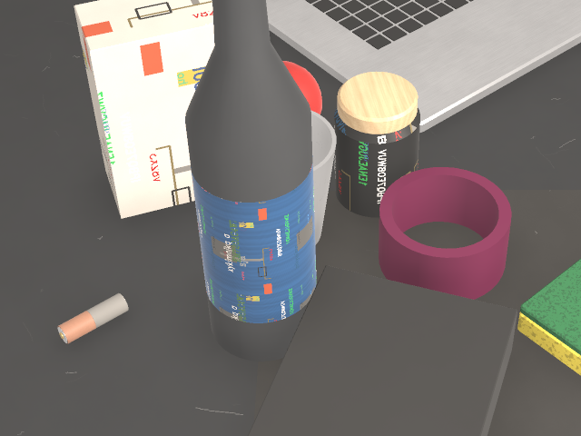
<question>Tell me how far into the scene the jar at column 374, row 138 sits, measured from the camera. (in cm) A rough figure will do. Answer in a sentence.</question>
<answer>The jar at column 374, row 138 appears at a camera distance of 85 centimetres.</answer>
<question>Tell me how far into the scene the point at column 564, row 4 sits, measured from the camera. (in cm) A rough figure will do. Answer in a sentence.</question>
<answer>The point at column 564, row 4 appears at a camera distance of 109 centimetres.</answer>
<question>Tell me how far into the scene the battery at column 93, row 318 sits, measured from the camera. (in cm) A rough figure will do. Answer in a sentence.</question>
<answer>The battery at column 93, row 318 appears at a camera distance of 83 centimetres.</answer>
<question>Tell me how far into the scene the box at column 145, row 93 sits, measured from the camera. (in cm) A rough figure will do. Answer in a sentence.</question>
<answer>The box at column 145, row 93 appears at a camera distance of 85 centimetres.</answer>
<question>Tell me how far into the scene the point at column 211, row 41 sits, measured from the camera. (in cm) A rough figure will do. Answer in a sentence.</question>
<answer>The point at column 211, row 41 appears at a camera distance of 84 centimetres.</answer>
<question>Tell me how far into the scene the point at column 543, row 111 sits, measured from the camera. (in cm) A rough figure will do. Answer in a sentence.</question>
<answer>The point at column 543, row 111 appears at a camera distance of 100 centimetres.</answer>
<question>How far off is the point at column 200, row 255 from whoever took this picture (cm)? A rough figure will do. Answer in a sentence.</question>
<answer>The camera is separated from the point at column 200, row 255 by 89 centimetres.</answer>
